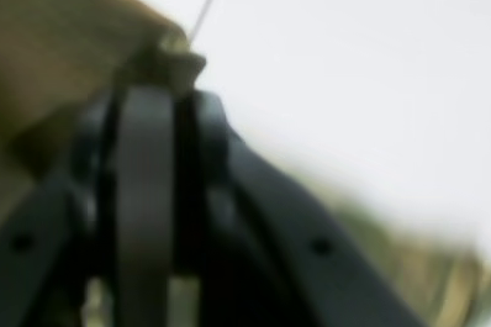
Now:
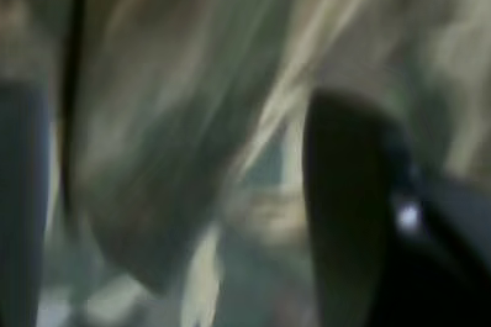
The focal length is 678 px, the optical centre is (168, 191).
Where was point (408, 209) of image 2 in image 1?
on the gripper
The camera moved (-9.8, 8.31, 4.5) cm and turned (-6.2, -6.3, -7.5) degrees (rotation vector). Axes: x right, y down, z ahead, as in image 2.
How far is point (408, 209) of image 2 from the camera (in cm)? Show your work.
Same point in image 1: it moves with the camera, so can't triangulate
Depth ≈ 8.1 cm
